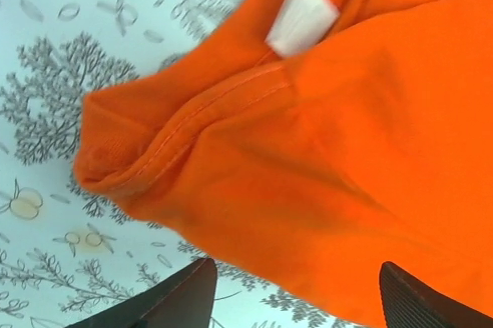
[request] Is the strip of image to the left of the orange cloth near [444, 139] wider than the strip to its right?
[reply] yes
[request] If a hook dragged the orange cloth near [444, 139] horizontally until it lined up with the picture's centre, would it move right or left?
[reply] left
